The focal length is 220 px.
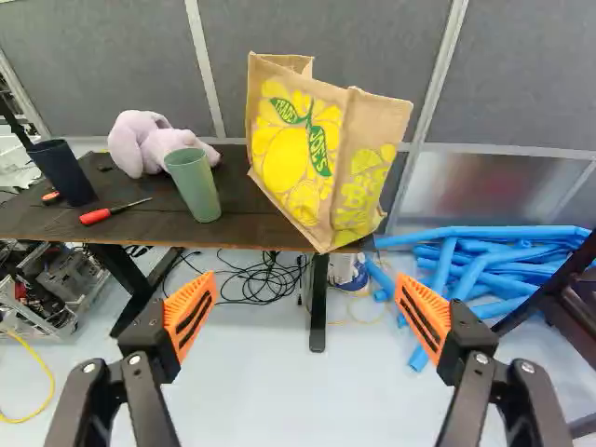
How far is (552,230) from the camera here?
1.072 metres

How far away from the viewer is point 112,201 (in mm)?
645

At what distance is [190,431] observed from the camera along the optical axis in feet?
2.387

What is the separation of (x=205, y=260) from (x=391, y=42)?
130.2 cm

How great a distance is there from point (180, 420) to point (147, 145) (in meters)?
0.917

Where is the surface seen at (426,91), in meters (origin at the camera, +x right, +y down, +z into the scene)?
(0.441, -0.517, 0.804)

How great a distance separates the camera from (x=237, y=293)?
1.115m

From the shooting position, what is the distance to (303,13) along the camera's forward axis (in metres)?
0.693

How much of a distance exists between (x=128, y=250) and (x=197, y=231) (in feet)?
3.533

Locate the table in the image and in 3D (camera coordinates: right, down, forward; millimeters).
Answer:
[139,224], at (-429, -19, 566)

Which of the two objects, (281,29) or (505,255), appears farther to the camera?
(505,255)

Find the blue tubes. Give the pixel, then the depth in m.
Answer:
(483, 232), 1.146 m

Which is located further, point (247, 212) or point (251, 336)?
point (251, 336)

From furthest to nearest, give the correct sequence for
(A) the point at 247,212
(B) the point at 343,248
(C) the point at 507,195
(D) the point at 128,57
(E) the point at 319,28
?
(C) the point at 507,195, (D) the point at 128,57, (E) the point at 319,28, (A) the point at 247,212, (B) the point at 343,248

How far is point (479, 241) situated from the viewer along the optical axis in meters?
1.191

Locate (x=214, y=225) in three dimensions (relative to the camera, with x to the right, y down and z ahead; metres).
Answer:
(-0.233, -0.017, 0.564)

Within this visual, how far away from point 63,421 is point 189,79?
1.081 m

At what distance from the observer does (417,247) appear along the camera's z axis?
1.236 m

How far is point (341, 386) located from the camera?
2.710 feet
